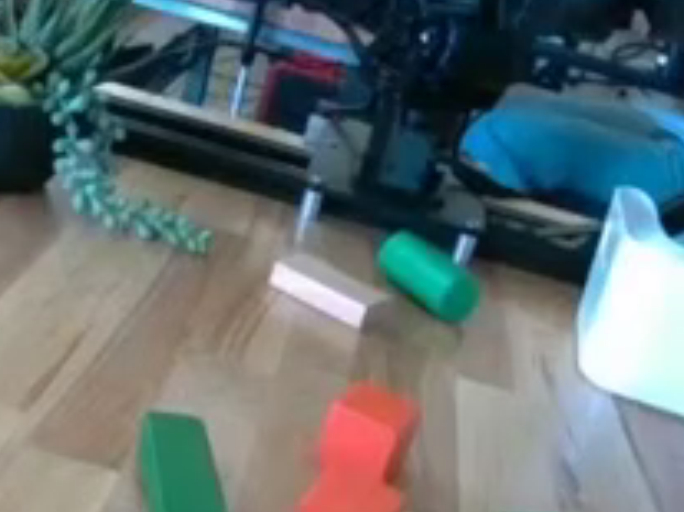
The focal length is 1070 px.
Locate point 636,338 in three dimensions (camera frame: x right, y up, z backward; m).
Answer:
(0.154, -0.045, -0.580)

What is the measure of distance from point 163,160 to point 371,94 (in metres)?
0.151

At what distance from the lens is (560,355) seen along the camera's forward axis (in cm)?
63.0

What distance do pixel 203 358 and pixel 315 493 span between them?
0.149m

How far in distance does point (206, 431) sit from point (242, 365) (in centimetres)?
9.7

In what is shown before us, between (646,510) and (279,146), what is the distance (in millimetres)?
424

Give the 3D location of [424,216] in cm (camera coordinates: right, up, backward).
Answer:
(5.4, 2.5, -73.9)

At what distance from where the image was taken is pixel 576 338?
0.666 metres

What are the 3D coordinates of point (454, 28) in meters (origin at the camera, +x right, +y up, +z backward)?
(0.063, 0.130, -0.653)

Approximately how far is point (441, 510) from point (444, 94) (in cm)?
35.5

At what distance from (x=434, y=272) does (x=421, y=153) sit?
0.129 metres

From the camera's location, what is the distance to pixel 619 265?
58.5 centimetres

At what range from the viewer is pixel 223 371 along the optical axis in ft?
1.619

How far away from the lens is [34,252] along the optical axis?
0.559 meters

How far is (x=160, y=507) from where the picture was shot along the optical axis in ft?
1.179

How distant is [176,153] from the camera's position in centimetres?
76.0

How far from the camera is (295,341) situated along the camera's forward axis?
54.8cm

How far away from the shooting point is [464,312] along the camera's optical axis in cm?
63.3
